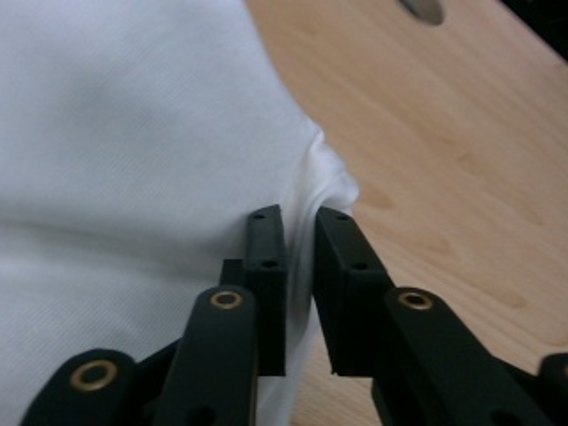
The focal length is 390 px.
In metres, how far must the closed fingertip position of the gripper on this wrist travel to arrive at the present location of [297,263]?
0.009

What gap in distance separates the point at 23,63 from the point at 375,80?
15.7 centimetres

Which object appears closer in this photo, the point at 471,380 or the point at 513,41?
the point at 471,380

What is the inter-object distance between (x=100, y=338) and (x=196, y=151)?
0.059 m

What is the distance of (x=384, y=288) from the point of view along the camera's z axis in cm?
7.2

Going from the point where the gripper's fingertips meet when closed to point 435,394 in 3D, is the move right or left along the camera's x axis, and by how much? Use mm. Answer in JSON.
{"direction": "right", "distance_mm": 17}

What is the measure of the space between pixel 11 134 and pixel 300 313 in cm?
8.4

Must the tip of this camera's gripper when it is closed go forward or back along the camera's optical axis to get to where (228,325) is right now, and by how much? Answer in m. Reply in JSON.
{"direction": "back", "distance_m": 0.052}

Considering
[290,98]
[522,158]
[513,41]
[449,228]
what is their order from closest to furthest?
[290,98] → [449,228] → [522,158] → [513,41]

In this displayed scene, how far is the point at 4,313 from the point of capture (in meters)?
0.077

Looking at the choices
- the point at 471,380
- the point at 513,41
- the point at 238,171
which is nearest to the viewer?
the point at 471,380

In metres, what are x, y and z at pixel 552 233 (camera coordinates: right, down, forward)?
(0.151, 0.012, 0.225)

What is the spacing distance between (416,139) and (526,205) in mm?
81

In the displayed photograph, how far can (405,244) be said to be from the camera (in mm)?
167

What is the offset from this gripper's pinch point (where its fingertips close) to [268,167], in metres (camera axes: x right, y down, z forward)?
(-0.007, -0.022, 0.020)

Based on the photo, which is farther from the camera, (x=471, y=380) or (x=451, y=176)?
(x=451, y=176)

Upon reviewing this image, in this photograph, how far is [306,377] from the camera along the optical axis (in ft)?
0.385

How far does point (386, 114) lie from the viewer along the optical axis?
0.634 ft

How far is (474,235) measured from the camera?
19.1 centimetres

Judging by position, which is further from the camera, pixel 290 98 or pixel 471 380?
pixel 290 98

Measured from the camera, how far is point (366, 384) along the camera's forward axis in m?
0.131

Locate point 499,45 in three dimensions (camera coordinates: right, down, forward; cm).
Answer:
(15.5, -12.1, 28.6)

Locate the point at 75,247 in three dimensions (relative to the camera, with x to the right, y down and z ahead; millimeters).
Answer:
(-50, 8, 89)

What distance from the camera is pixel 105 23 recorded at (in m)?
0.105

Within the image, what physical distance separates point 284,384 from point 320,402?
32 mm

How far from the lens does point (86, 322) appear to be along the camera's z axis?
0.084 m
